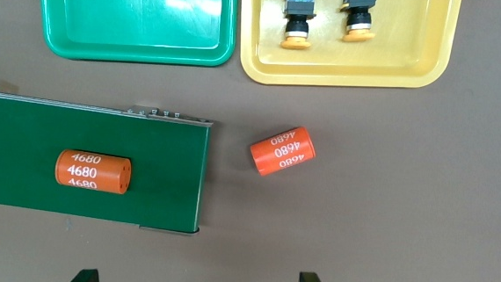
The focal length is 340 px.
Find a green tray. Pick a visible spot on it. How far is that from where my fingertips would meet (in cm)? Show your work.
Where the fingertips would meet: pixel (202, 280), depth ≈ 16.4 cm
Green tray: pixel (135, 41), depth ≈ 46.4 cm
Forward = object depth − fingertip depth = 46.4 − 16.4 = 30.0 cm
Right of the fingertips ≈ -11.1 cm
Down from the fingertips ≈ -21.8 cm
Straight-line distance = √(forward² + right² + down²) = √(30.0² + (-11.1)² + (-21.8)²) = 38.7 cm
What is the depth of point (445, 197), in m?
0.505
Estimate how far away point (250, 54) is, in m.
0.437
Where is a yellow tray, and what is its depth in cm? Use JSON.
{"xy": [354, 67], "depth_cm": 45.8}
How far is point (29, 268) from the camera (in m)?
0.578
